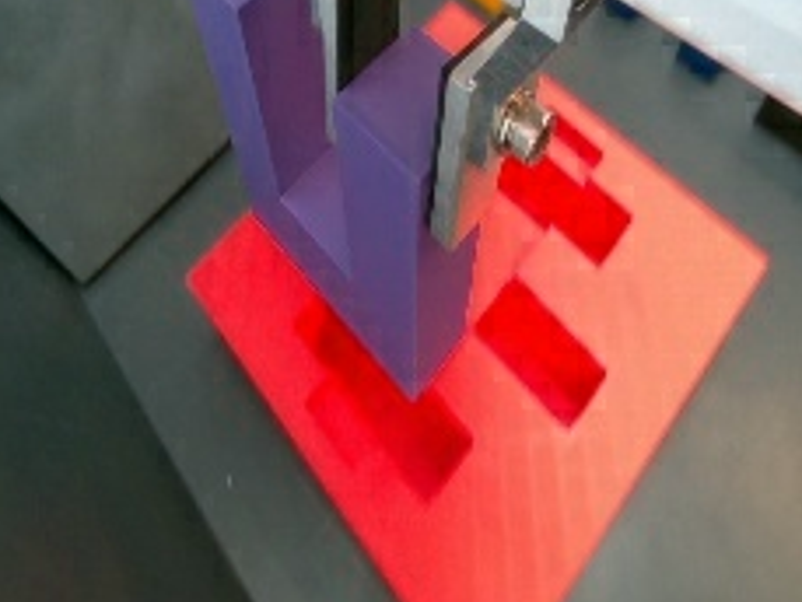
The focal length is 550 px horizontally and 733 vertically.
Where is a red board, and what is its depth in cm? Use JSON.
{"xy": [604, 292], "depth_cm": 29.3}
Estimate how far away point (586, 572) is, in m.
0.291
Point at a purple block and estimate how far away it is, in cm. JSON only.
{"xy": [351, 211], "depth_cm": 16.9}
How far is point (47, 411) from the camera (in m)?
0.273
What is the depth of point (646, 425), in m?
0.265
